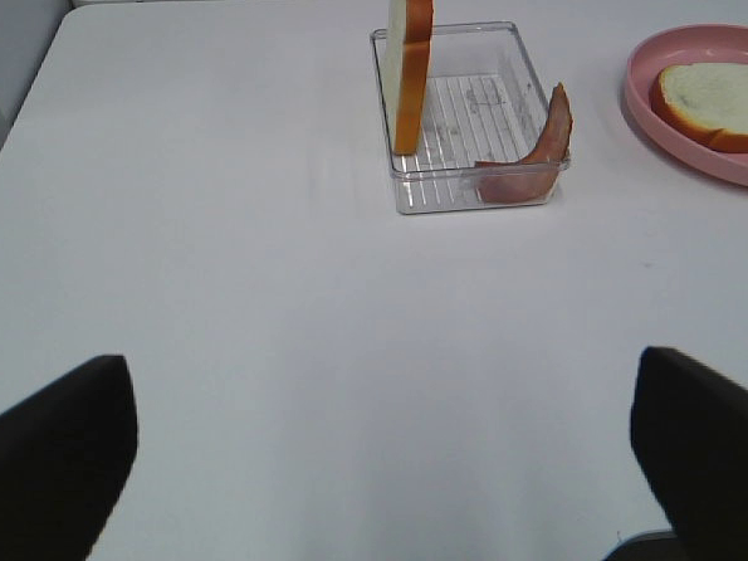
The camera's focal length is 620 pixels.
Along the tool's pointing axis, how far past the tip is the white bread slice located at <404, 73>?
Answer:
Roughly 14.8 inches ahead of the tips.
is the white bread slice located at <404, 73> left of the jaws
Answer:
no
